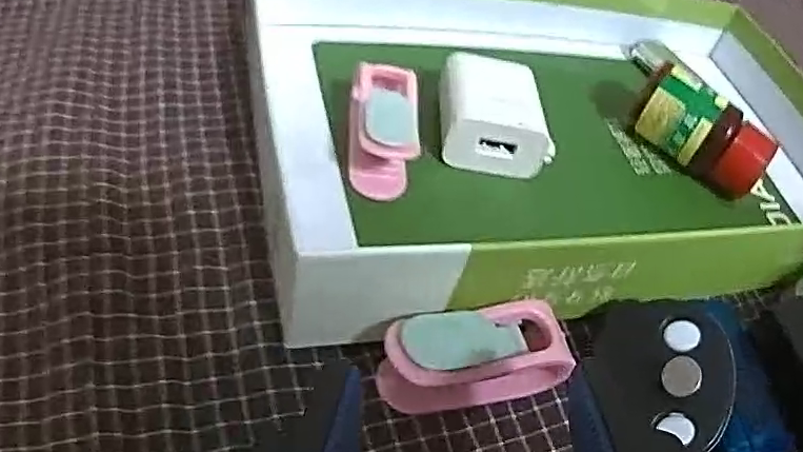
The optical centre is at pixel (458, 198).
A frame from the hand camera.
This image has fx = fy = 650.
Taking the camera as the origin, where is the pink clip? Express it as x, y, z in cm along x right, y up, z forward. [0.4, -3.4, 14.3]
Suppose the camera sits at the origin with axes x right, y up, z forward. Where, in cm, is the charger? [1.1, 2.6, 19.8]
